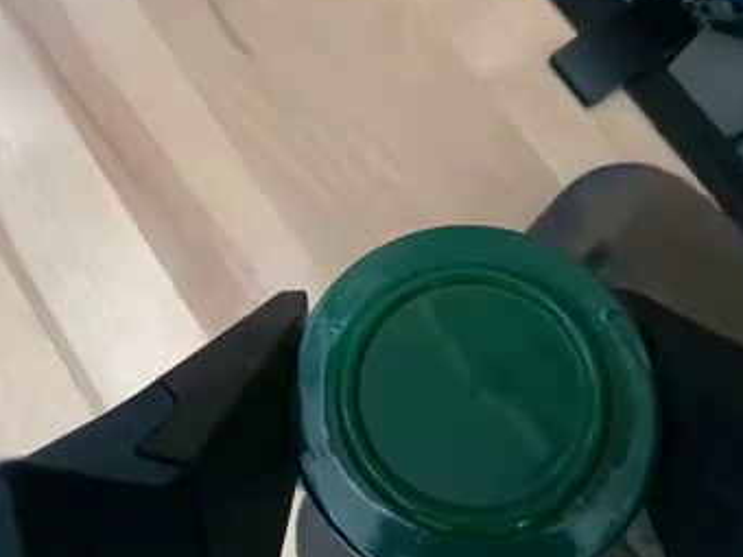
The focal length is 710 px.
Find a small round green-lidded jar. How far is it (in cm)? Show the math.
Position in the image: (477, 389)
Opposite edges: (300, 411), (654, 411)
Apparent size = 654 − 300 = 354 px
Physical size ≈ 4.1 cm
Distance from the camera = focal length × physical size / apparent size = 710 × 4.1 / 354 = 8.2 cm
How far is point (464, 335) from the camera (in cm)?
8.5
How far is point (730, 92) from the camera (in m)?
1.17
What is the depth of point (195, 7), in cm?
28.4
